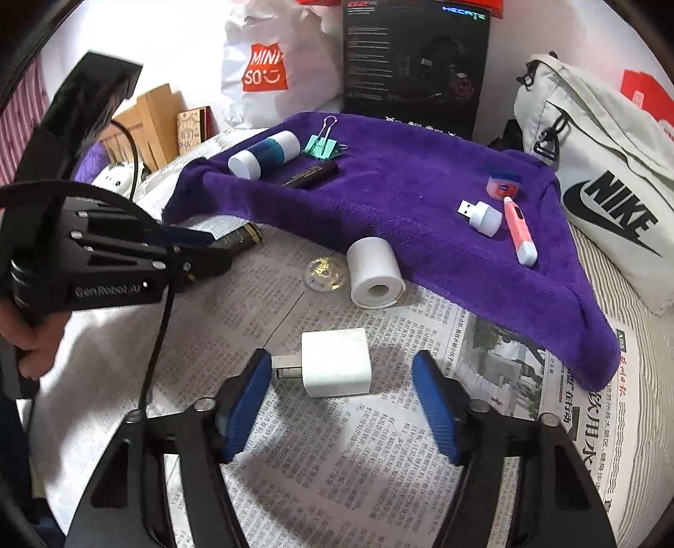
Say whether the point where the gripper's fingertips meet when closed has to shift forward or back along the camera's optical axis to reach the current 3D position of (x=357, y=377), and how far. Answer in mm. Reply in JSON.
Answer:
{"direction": "back", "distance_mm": 29}

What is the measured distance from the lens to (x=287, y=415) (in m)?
0.110

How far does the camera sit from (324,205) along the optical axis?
0.155m

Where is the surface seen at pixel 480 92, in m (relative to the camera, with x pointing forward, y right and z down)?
(0.240, 0.187, -0.262)

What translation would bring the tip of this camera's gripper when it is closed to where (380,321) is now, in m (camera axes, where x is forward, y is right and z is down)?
(0.016, 0.020, -0.017)

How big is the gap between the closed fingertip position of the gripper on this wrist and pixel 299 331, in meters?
0.030

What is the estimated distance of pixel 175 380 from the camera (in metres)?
0.117

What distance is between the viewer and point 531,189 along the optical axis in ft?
0.708

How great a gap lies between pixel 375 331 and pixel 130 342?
0.531 feet

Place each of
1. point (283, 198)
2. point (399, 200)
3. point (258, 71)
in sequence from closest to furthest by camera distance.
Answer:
point (283, 198) < point (399, 200) < point (258, 71)

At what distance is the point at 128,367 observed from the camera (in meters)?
0.116

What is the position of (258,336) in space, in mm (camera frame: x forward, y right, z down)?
(139, -47, 28)

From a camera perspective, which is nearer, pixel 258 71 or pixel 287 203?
pixel 287 203

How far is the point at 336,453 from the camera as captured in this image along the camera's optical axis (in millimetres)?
99

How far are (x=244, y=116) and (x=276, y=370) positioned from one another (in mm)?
438

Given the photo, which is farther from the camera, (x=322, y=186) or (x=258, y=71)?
(x=258, y=71)

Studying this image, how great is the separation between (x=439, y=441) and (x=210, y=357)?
122mm

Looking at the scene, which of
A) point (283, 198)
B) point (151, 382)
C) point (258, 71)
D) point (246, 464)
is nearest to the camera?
point (246, 464)

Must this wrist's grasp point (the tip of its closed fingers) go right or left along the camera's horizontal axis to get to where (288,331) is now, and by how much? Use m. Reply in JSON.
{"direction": "left", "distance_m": 0.031}

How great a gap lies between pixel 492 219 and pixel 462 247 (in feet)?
0.237

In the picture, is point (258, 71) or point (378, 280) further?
point (258, 71)

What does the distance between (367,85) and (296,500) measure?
0.460m

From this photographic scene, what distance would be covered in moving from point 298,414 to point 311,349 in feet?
0.116

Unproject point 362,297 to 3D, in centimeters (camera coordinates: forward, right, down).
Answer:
(14.0, 1.1, 0.6)

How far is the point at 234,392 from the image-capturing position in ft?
0.258

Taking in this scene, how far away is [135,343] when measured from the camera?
0.128 metres

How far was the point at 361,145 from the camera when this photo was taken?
0.289 m
